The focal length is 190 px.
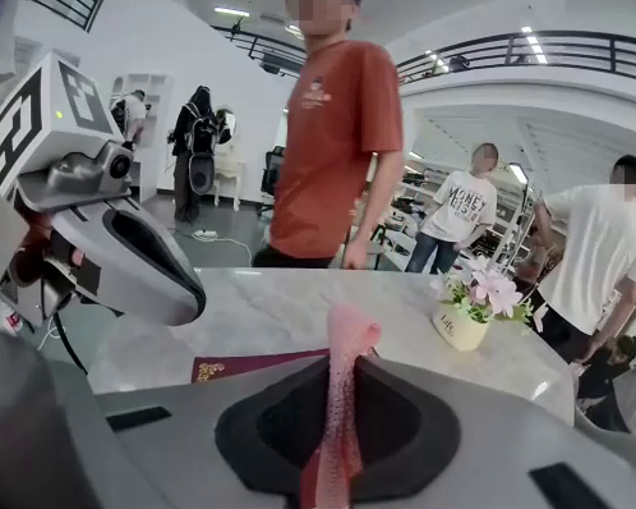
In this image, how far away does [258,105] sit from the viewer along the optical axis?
8.746ft

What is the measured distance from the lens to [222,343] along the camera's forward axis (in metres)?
0.25

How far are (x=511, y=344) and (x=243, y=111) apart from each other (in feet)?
12.59

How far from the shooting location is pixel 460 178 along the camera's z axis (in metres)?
1.16

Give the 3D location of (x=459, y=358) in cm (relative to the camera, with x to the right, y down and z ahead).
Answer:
(28.8, 21.9, 30.6)

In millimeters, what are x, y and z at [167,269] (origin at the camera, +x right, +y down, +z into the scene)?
(-109, 10, 125)

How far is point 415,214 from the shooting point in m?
2.47

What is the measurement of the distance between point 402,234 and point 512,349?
10.352 ft

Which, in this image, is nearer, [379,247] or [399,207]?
[379,247]

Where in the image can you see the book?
(247, 367)

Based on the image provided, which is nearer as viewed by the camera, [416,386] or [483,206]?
[416,386]

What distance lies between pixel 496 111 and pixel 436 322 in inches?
107.12

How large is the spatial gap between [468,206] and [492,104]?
155.3cm

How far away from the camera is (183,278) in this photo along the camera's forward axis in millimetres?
120

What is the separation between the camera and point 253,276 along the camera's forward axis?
1.335ft

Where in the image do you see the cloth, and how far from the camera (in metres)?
(342, 375), 0.085 metres

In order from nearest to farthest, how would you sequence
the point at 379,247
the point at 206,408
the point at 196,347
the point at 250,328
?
the point at 206,408 → the point at 196,347 → the point at 250,328 → the point at 379,247

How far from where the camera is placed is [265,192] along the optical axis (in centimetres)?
316.7

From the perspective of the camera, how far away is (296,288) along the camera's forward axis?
0.41m
